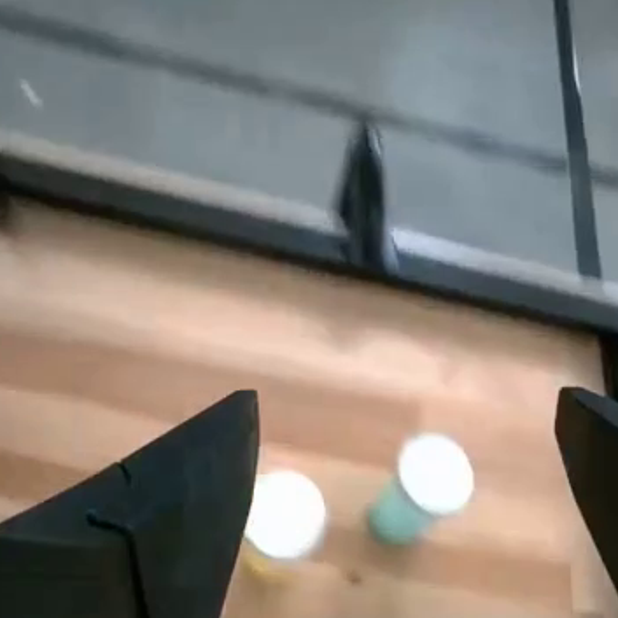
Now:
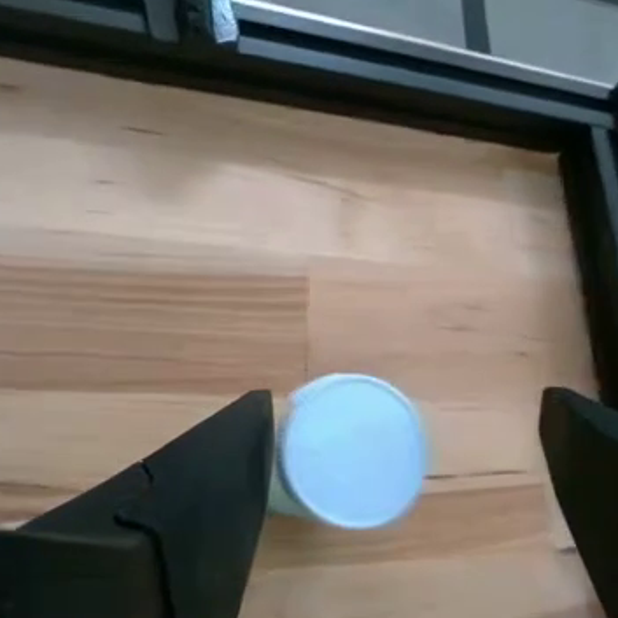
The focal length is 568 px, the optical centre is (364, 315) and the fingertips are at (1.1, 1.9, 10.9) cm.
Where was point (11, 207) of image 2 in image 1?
[255, 343]
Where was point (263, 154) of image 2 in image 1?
[403, 330]
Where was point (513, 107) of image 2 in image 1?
[566, 314]
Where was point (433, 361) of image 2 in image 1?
[492, 466]
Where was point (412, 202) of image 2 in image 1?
[494, 368]
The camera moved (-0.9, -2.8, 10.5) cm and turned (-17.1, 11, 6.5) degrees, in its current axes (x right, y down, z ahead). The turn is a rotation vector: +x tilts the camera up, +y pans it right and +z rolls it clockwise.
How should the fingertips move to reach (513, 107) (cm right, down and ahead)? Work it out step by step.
Match in image 1: (566, 314)
Lens distortion: small
With the camera's turn undone = (566, 314) rotated by (17.1, -11, -6.5) degrees = (445, 126)
Parallax in x = 445 − 513 = -68 px
Pixels from centre = 445 − 364 = 81 px
Depth = (focal length × move right − pixels from centre × move ahead) / parallax = (568 × (-0.9) − 81 × 10.5) / (-68) = (-511.2 − 850.5) / (-68) = -1361.7 / (-68) = 20.0 cm
Right of the camera = (x − centre x) × depth / focal length = (513 − 364) × 20.0 / 568 = 5.2 cm
Down from the camera = (y − centre y) × depth / focal length = (107 − 315) × 20.0 / 568 = -7.3 cm
From the fingertips = (right, down, depth) − fingertips = (5.2, -7.3, 20.0) − (1.1, 1.9, 10.9) = (4.1, -9.2, 9.1) cm
Between the fingers? no
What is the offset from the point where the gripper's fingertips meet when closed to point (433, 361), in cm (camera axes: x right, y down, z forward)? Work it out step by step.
Match in image 1: (492, 466)
Lens distortion: small
With the camera's turn undone = (492, 466) rotated by (17.1, -11, -6.5) degrees = (384, 283)
Parallax in y = 283 − 361 = -78 px
Pixels from centre = 283 − 315 = -32 px
Depth = (focal length × move down − pixels from centre × move ahead) / parallax = (568 × (-2.8) − (-32) × 10.5) / (-78) = (-1590.4 − (-336)) / (-78) = -1254.4 / (-78) = 16.1 cm
Right of the camera = (x − centre x) × depth / focal length = (433 − 364) × 16.1 / 568 = 2.0 cm
Down from the camera = (y − centre y) × depth / focal length = (361 − 315) × 16.1 / 568 = 1.3 cm
From the fingertips = (right, down, depth) − fingertips = (2.0, 1.3, 16.1) − (1.1, 1.9, 10.9) = (0.9, -0.6, 5.2) cm
Between the fingers? no
